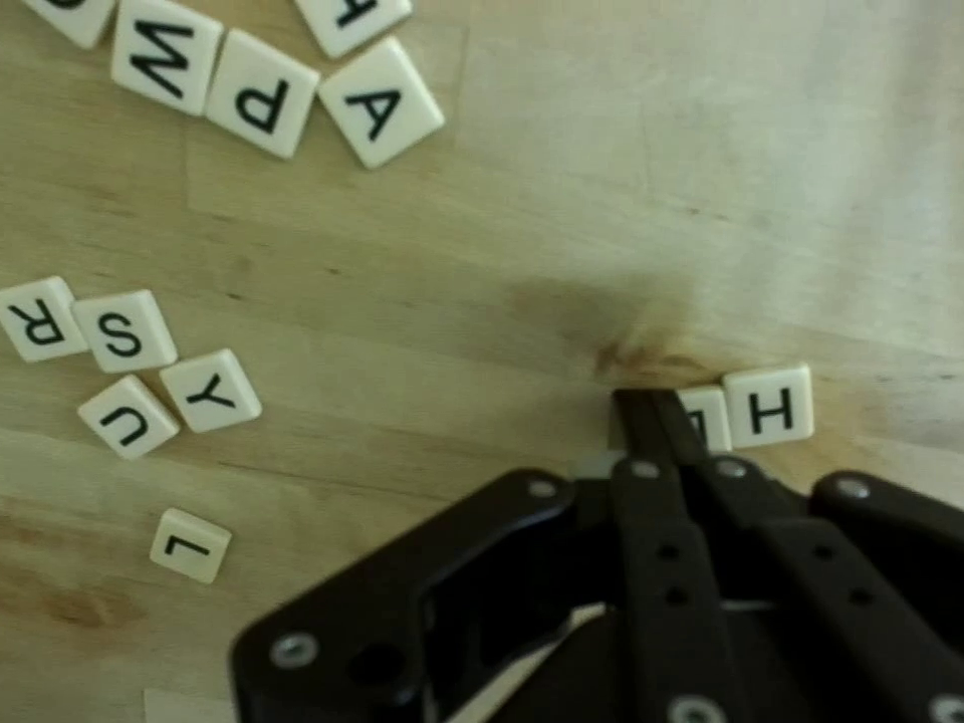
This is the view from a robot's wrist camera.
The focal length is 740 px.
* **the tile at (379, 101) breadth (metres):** 0.019
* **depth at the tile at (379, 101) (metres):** 0.143
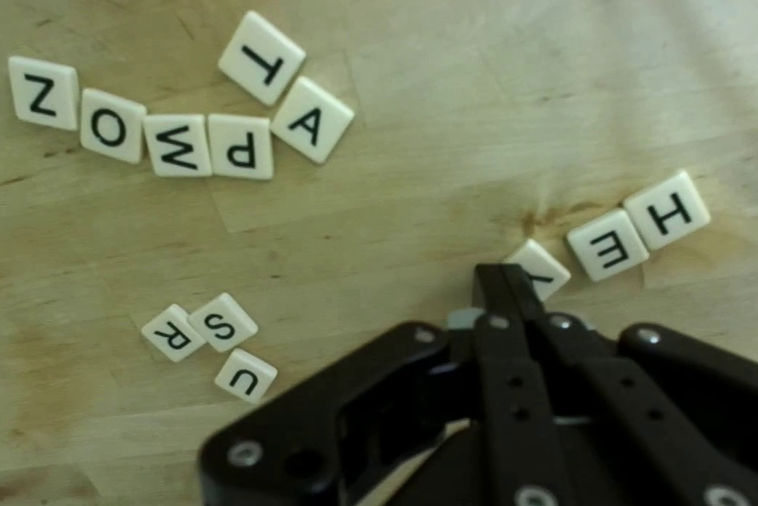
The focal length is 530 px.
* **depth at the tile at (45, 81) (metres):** 0.157
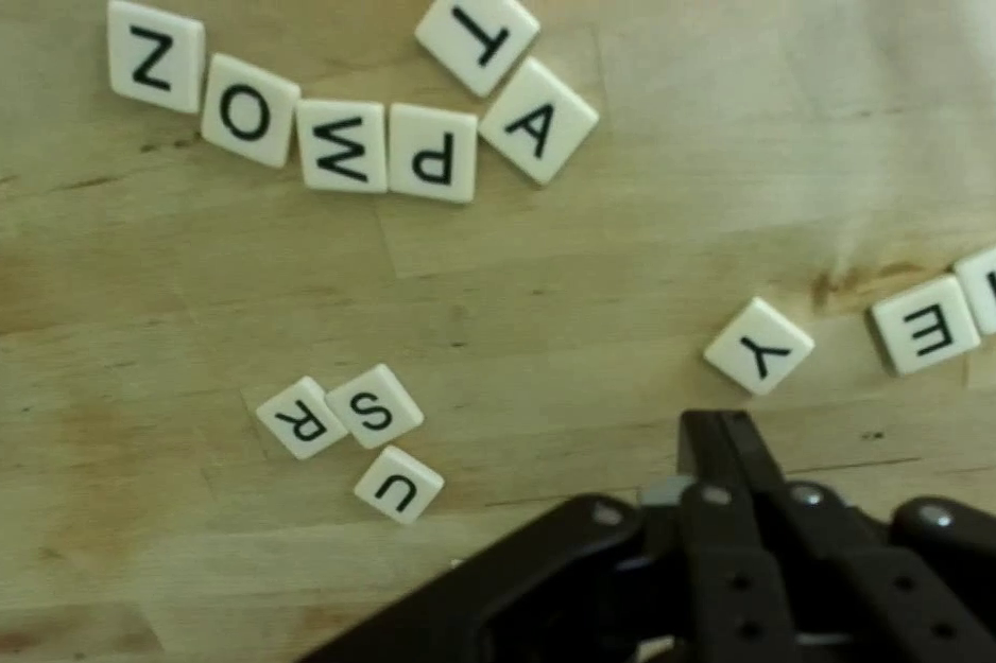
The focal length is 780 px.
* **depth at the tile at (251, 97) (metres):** 0.165
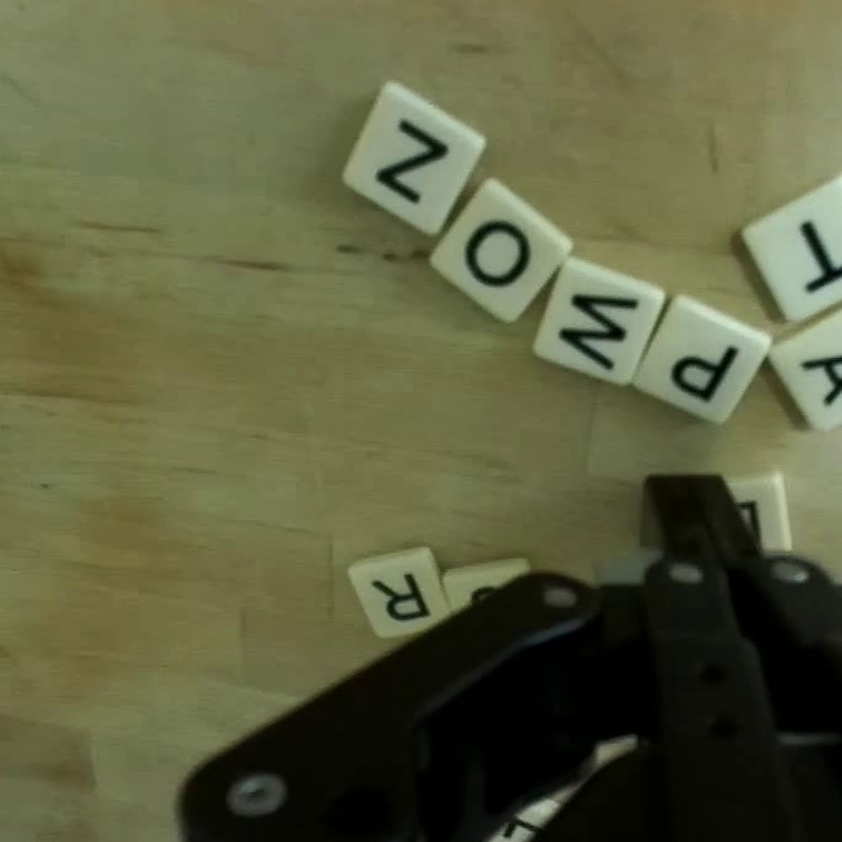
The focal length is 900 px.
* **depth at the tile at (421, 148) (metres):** 0.149
